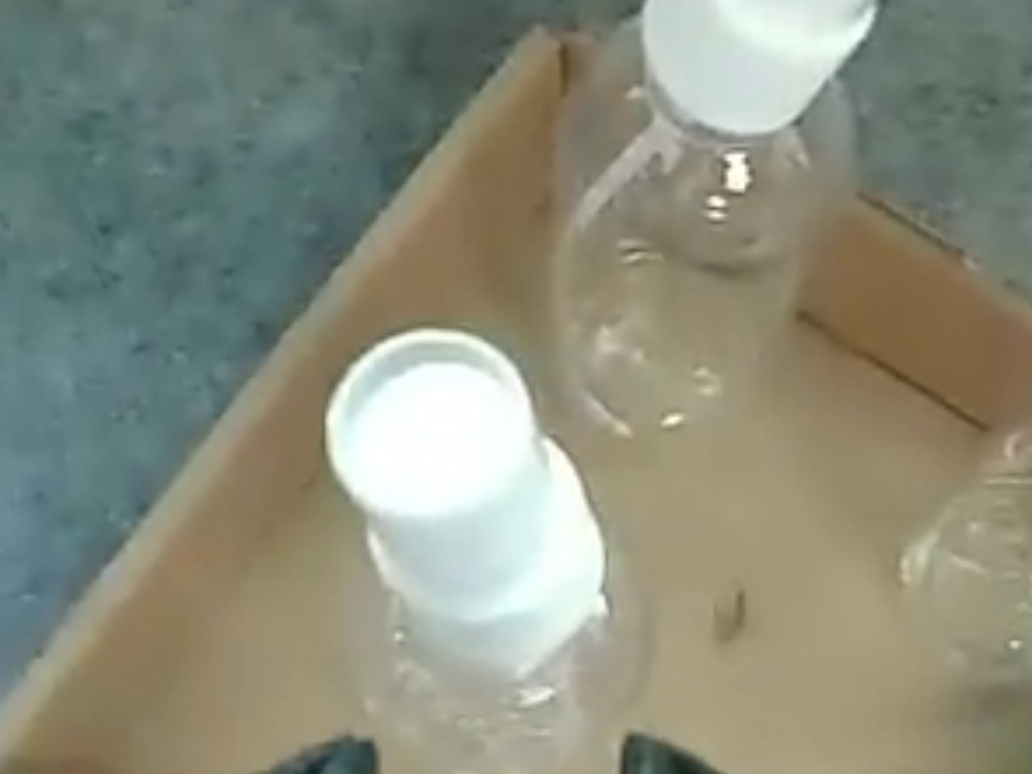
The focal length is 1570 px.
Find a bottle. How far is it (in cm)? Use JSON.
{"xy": [708, 124], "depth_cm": 18.4}
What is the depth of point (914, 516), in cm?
28.3
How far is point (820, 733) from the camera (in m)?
0.273
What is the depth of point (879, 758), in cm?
27.2
